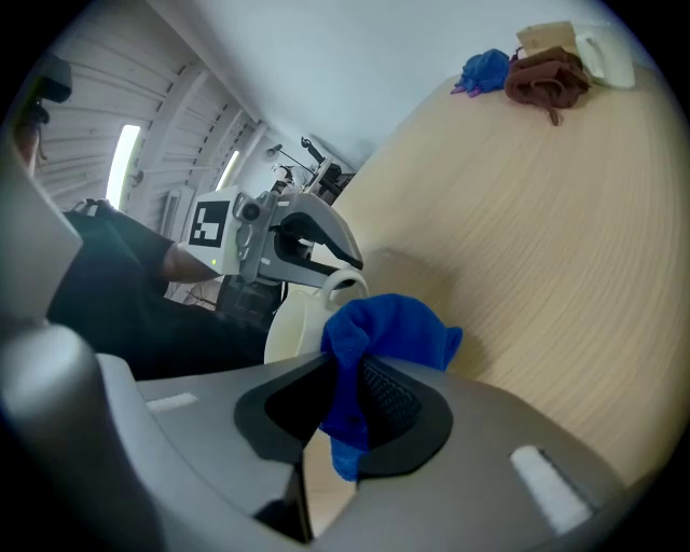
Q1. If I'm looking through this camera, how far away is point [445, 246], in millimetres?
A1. Around 149 millimeters

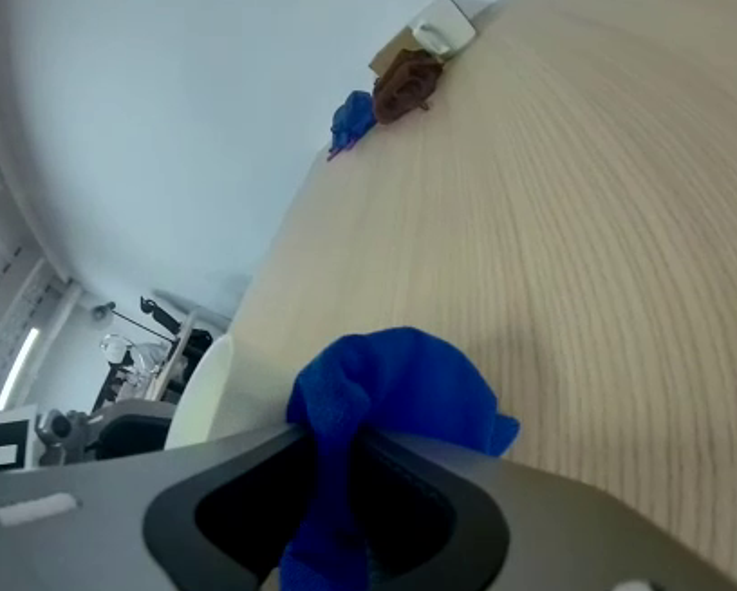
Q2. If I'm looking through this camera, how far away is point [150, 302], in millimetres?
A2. Around 2361 millimeters

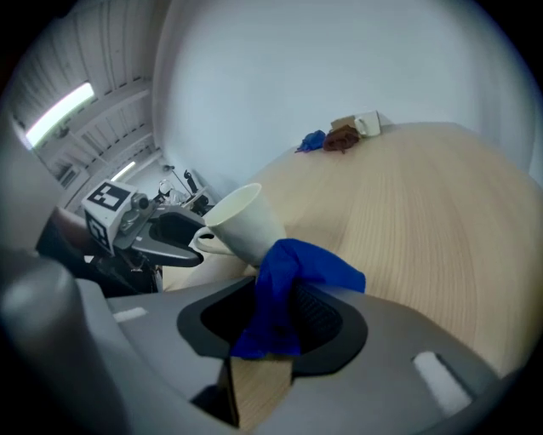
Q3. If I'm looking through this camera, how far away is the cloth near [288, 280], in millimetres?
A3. Around 92 millimeters

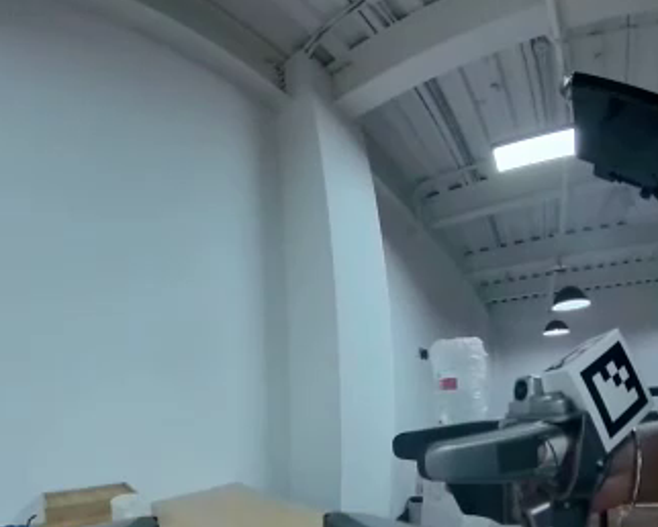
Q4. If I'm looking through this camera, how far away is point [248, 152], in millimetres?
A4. Around 1466 millimeters

